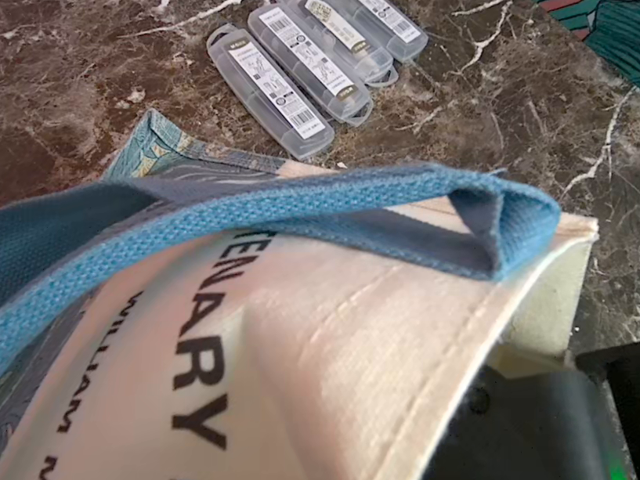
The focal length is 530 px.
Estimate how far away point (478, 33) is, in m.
0.59
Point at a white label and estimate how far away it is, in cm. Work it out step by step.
Position in the image: (253, 60)
Edges: (240, 45), (316, 134)
Size in the image = sqrt((316 - 240)**2 + (134 - 45)**2) = 117 px
True size ~ 10.4 cm
Depth = focal length * true size / size in the image = 530 * 10.4 / 117 = 47.1 cm
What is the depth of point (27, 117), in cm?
40.2
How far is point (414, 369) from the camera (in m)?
0.10
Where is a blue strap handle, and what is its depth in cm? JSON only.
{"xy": [321, 207], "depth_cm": 12.7}
